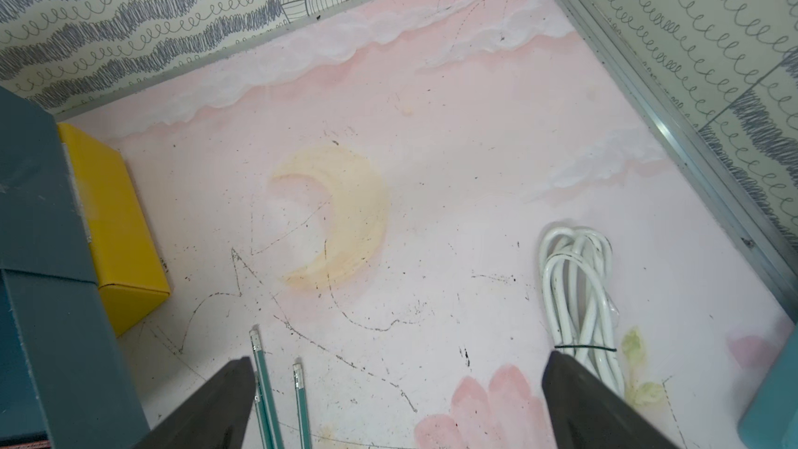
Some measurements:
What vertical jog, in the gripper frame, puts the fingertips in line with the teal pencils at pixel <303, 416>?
It's 186 mm down.
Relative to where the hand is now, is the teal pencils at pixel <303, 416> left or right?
Pretty sure it's left.
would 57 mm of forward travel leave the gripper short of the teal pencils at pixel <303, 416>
Yes.
